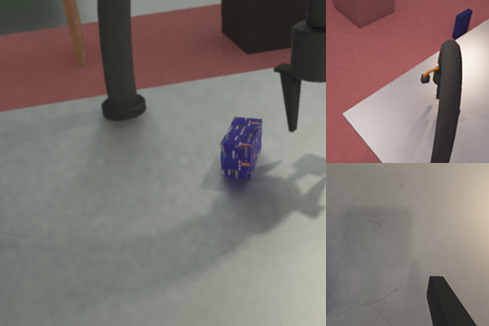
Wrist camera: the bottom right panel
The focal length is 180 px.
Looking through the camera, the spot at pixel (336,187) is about 100 millimetres away.
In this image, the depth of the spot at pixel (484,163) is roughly 104 millimetres.
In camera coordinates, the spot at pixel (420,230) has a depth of 123 millimetres.
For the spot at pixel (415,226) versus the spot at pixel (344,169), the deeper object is the spot at pixel (415,226).
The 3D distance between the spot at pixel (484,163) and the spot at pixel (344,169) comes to 80 millimetres.
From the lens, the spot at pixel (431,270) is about 144 millimetres away.
